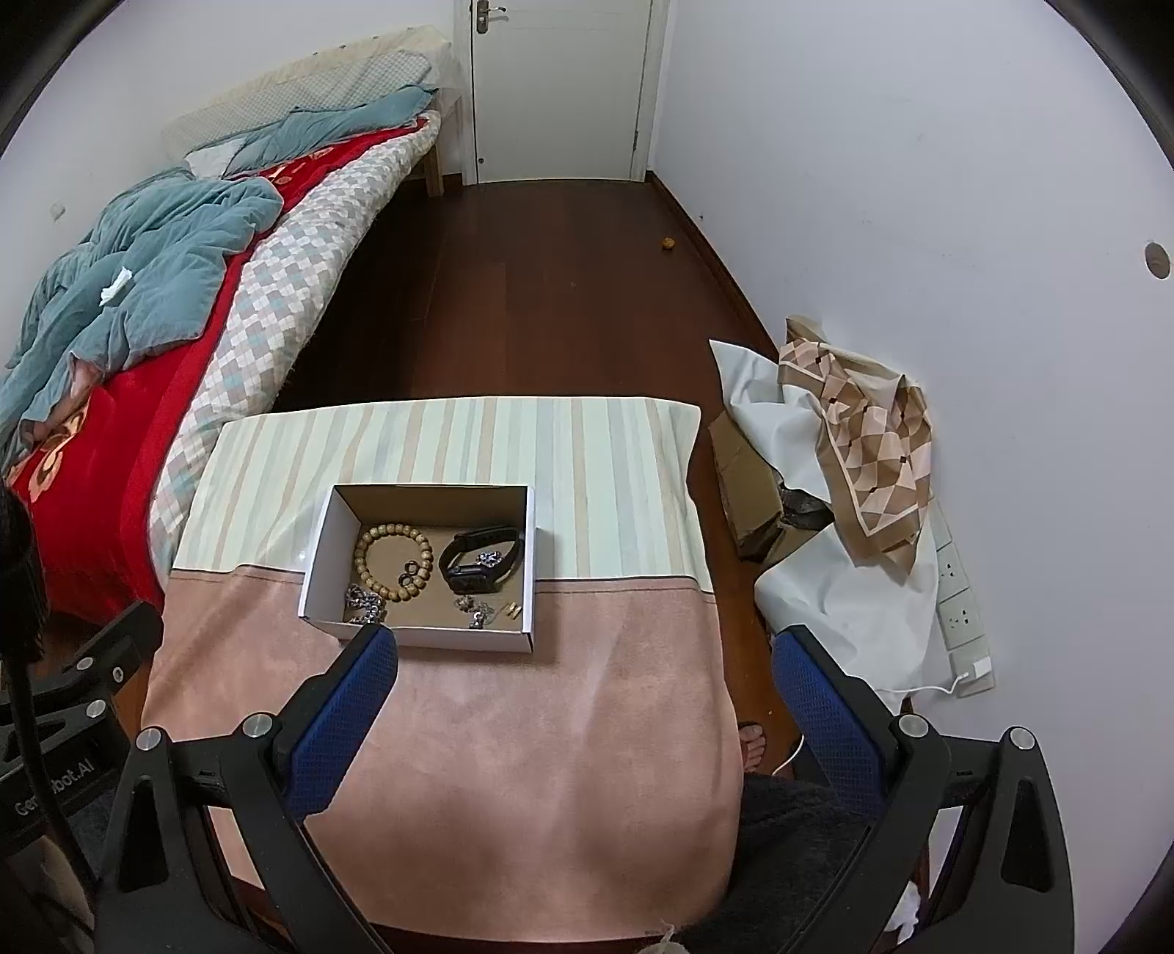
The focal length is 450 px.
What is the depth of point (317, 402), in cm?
104.8
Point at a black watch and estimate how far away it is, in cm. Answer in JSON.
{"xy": [467, 577], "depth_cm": 35.4}
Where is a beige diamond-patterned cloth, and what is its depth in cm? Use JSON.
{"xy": [874, 448], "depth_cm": 65.6}
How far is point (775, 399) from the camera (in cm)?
87.9
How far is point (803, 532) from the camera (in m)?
0.722
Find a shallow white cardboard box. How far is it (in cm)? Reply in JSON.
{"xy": [332, 548], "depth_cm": 34.0}
